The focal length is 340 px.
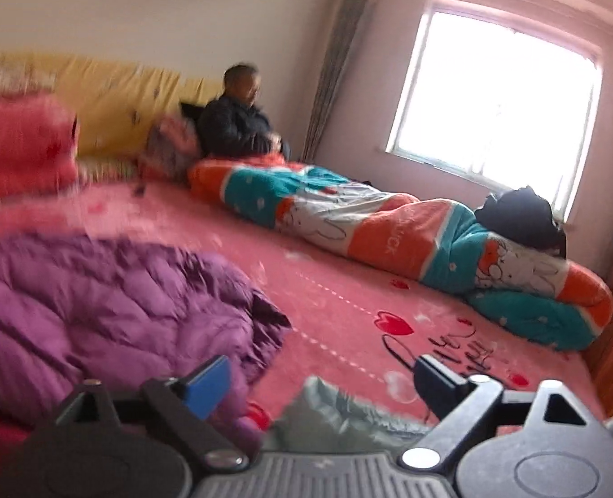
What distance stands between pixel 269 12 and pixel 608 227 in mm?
2698

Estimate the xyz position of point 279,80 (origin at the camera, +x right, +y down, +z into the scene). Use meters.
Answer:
(-0.220, -1.300, 2.331)

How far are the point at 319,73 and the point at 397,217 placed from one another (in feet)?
6.965

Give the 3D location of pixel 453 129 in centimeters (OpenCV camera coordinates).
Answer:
(102.7, -88.3, 212.2)

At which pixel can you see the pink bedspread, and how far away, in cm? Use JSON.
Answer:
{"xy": [338, 299], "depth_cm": 63.9}

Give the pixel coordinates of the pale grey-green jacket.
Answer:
(351, 416)

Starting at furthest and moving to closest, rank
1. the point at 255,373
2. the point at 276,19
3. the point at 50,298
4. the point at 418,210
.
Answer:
the point at 276,19 → the point at 418,210 → the point at 255,373 → the point at 50,298

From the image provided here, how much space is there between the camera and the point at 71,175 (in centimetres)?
86.6

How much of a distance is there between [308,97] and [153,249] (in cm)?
256.3

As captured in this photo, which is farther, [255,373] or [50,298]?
[255,373]

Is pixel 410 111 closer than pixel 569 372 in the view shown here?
No

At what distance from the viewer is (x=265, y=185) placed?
1038mm

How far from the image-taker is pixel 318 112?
2579mm

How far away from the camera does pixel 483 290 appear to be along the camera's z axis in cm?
78.9

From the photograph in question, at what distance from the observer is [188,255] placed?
0.427 m

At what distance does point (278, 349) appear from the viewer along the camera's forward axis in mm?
420

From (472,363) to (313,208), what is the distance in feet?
2.023

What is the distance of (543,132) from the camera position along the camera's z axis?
5.701ft

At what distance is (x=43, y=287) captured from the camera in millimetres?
211
